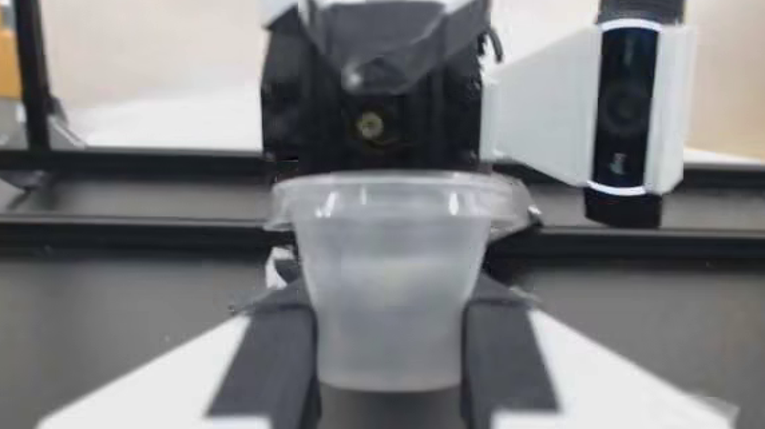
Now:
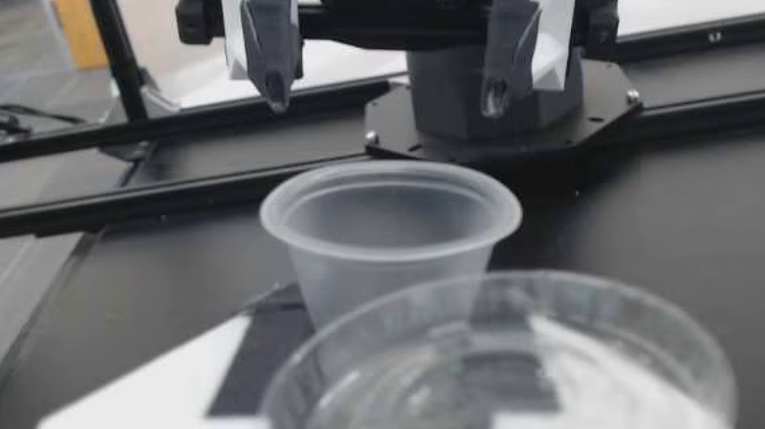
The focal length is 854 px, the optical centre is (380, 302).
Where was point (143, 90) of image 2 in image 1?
[51, 119]
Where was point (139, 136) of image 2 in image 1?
[36, 165]
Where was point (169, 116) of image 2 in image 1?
[71, 151]
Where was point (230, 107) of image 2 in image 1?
[138, 154]
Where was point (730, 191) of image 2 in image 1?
[614, 314]
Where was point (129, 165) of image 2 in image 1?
[20, 191]
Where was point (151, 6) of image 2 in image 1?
[75, 40]
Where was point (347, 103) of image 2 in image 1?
[257, 171]
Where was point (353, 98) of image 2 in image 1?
[264, 168]
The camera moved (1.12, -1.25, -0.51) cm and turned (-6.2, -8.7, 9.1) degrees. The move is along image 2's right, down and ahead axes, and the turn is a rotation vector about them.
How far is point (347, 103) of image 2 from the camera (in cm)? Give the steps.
Same point in image 1: (257, 171)
Lens distortion: small
With the camera's turn undone = (257, 171) rotated by (6.2, 8.7, -9.1) degrees = (359, 88)
Shift in y = 88 - 103 = -15 px
Pixels from centre = 88 - 302 = -214 px
Depth = (focal length * move down - pixels from centre * move ahead) / shift = (854 * (-1.25) - (-214) * (-0.51)) / (-15) = (-1067.5 - 109.14) / (-15) = -1176.64 / (-15) = 78.4 cm
